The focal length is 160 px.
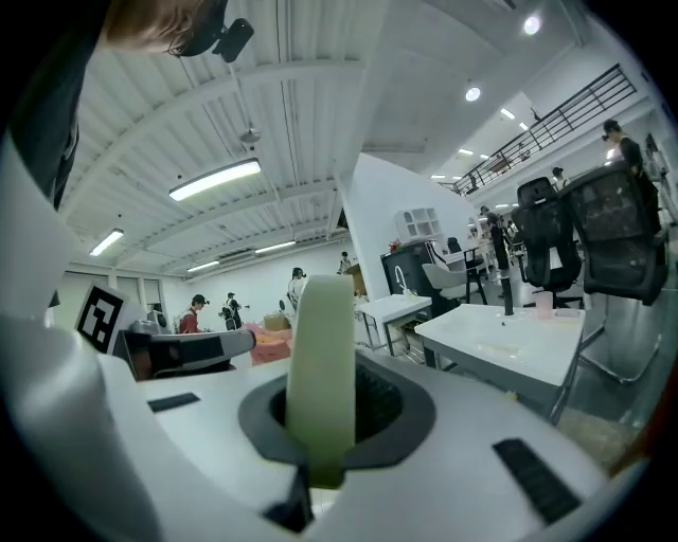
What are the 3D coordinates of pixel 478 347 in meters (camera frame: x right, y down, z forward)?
(0.518, 0.289, 0.467)

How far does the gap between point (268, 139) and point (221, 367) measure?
87.18 inches

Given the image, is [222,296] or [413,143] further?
[413,143]

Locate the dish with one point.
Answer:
[323,361]

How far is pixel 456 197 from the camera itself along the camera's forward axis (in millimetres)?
3686

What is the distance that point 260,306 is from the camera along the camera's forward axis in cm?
454.1

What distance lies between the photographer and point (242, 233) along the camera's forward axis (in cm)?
364.3

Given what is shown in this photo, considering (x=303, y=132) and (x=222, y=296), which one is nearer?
(x=303, y=132)

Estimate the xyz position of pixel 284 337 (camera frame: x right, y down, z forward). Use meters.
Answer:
(-0.880, 0.987, 2.248)

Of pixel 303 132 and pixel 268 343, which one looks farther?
pixel 268 343

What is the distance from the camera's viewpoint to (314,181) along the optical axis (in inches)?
100.87

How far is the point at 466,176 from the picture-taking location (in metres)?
5.105

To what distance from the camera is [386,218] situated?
10.432 feet

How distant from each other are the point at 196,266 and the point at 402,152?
9.277m

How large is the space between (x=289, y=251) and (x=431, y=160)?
7.188 m

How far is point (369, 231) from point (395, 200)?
1689 millimetres

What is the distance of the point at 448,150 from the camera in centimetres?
496.1

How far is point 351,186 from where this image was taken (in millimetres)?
2224
